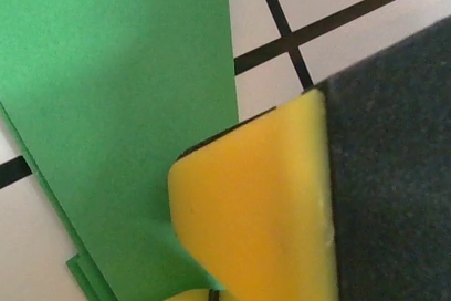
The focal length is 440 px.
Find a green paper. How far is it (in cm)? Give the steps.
Position in the image: (103, 51)
Endpoints: (1, 104), (233, 87)
Span in the image = √((233 - 1)² + (104 - 87)²) = 233 px
Real span ≈ 5.0 cm
Depth = focal length × real span / span in the image = 440 × 5.0 / 233 = 9.4 cm
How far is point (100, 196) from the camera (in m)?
0.086
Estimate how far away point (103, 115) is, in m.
0.087
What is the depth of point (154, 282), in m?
0.090
